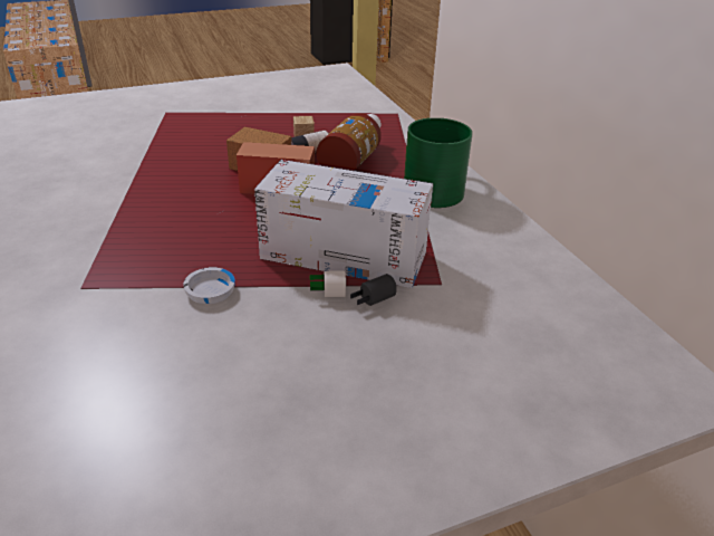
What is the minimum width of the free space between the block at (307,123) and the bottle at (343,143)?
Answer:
Roughly 52 mm.
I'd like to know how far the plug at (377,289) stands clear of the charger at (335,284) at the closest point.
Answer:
Roughly 9 mm.
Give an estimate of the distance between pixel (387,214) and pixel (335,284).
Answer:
Roughly 94 mm.
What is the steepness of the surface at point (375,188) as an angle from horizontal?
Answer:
Roughly 0 degrees.
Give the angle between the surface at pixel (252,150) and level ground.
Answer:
Roughly 1 degree.
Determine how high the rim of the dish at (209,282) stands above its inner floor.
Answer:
Roughly 9 mm.
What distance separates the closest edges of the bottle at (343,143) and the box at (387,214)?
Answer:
Roughly 147 mm.
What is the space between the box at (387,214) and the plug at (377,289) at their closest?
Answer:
Roughly 9 mm.
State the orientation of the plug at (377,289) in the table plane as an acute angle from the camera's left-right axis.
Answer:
Roughly 34 degrees.
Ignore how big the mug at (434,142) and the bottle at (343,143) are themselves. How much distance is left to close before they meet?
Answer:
Roughly 68 mm.
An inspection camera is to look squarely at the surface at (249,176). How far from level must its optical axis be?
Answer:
Roughly 0 degrees.
